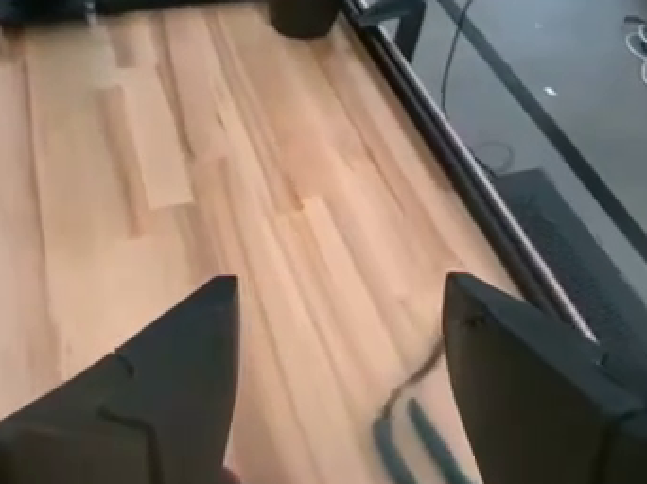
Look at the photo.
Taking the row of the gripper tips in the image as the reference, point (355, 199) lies above it.
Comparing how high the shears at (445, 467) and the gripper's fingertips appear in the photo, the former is lower.
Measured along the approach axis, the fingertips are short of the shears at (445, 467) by 9.5 inches.
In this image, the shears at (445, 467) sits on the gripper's right.
